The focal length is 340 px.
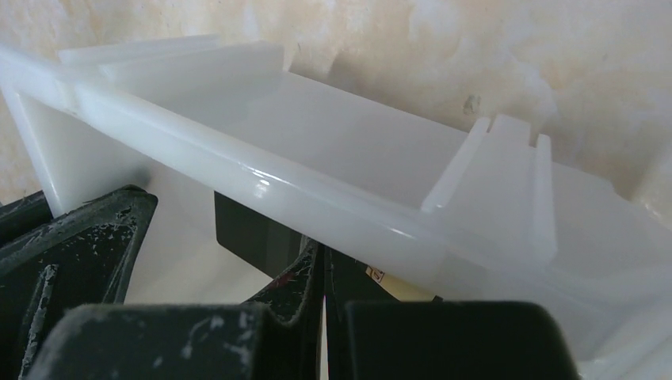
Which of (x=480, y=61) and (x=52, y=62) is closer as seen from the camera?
(x=52, y=62)

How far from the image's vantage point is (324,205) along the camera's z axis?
7.3cm

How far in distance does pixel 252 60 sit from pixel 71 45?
0.199 m

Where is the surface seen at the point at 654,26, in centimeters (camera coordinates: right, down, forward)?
(9.6, -5.0, 10.3)

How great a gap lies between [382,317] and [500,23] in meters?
0.125

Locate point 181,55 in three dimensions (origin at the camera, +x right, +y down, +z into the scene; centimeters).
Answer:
(-4.8, -4.2, 10.5)

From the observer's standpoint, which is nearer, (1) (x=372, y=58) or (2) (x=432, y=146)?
(2) (x=432, y=146)

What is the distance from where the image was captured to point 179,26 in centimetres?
19.0

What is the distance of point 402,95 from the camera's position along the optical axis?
142mm

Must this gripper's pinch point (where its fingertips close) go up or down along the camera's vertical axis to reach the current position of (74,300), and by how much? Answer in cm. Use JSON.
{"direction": "down", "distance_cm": 1.8}

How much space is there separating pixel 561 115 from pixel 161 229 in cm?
16.6

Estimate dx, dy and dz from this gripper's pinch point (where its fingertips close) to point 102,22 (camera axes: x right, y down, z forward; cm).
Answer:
(-14.7, -13.0, 7.0)

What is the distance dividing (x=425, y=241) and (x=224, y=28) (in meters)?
0.162

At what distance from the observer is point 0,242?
0.371 ft

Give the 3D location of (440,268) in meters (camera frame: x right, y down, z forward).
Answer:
(0.021, 0.015, 0.069)

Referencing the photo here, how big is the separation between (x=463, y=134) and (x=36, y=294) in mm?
156

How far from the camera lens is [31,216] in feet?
0.381

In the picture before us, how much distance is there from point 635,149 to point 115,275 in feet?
0.611

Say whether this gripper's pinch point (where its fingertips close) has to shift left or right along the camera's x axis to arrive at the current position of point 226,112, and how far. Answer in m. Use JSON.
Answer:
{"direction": "left", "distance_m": 0.031}

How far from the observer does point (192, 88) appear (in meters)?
0.110

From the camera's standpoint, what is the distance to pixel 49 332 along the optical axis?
11.8 centimetres

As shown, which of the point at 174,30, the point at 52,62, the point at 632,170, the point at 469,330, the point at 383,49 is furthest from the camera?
the point at 174,30

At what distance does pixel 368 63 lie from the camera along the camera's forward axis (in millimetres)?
145

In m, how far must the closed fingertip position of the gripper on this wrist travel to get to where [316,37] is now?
0.090

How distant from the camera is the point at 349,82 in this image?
151mm

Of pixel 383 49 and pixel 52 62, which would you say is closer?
pixel 52 62

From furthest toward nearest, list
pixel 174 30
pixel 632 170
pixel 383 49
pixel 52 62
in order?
pixel 174 30, pixel 383 49, pixel 632 170, pixel 52 62
